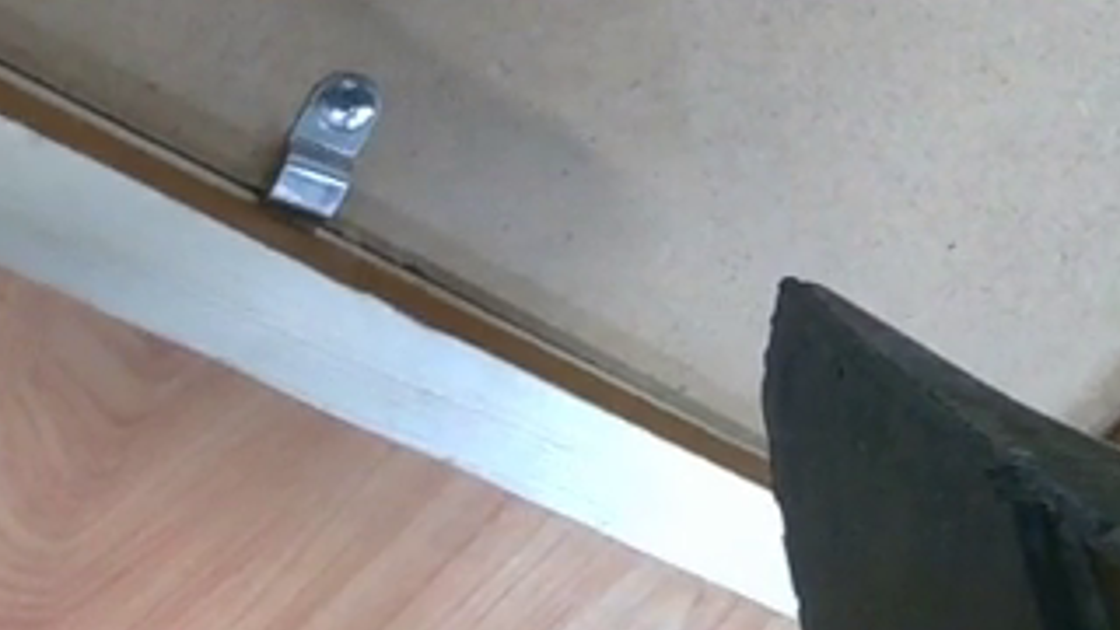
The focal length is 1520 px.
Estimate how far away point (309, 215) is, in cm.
17.1
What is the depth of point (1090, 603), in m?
0.083
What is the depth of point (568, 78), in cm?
17.3
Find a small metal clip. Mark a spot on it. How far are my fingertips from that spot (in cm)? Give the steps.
Where the fingertips would meet: pixel (356, 307), depth ≈ 14.9 cm
Small metal clip: pixel (348, 99), depth ≈ 16.7 cm
Ahead = object depth - fingertip depth = 16.7 - 14.9 = 1.8 cm
Right of the fingertips ≈ -0.1 cm
Down from the fingertips ≈ -2.1 cm
Distance = sqrt(ahead^2 + right^2 + down^2) = sqrt(1.8^2 + (-0.1)^2 + (-2.1)^2) = 2.8 cm
